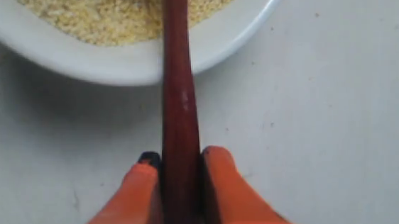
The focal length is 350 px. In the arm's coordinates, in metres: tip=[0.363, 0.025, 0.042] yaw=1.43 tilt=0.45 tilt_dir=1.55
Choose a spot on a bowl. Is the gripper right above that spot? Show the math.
Bowl: at (236, 27)
Spot straight below the gripper: (127, 118)
Error right in the image ≈ 0.023 m
Error up in the image ≈ 0.051 m
Image right, in the arm's axes = (cos(yaw), sin(yaw)) = (cos(1.43), sin(1.43)) = (0.140, 0.990)
Image up, in the arm's axes = (-sin(yaw), cos(yaw)) = (-0.990, 0.140)
Move = error right · image right + error up · image up = 0.023 · (0.140, 0.990) + 0.051 · (-0.990, 0.140) = (-0.047, 0.030) m
New position = tip + move = (0.363, 0.025) + (-0.047, 0.030) = (0.316, 0.055) m
Length of the move = √((-0.047)² + 0.030²) = 0.056 m
Lined up (within 0.02 m)? 0.056 ≥ 0.02, so no
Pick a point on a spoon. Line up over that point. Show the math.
Spoon: at (178, 90)
Spot straight below the gripper: (127, 118)
Error right in the image ≈ -0.004 m
Error up in the image ≈ 0.034 m
Image right, in the arm's axes = (cos(yaw), sin(yaw)) = (cos(1.43), sin(1.43)) = (0.140, 0.990)
Image up, in the arm's axes = (-sin(yaw), cos(yaw)) = (-0.990, 0.140)
Move = error right · image right + error up · image up = -0.004 · (0.140, 0.990) + 0.034 · (-0.990, 0.140) = (-0.034, 0.001) m
New position = tip + move = (0.363, 0.025) + (-0.034, 0.001) = (0.329, 0.026) m
Length of the move = √((-0.034)² + 0.001²) = 0.034 m
Lined up before the move (within 0.02 m)? 0.034 ≥ 0.02, so no
